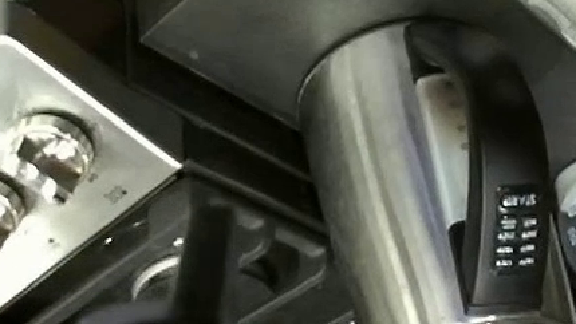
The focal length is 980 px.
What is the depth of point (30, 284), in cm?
69.2
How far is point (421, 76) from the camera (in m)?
0.609
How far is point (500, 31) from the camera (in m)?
0.660
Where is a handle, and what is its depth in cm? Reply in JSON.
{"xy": [509, 192], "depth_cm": 49.6}
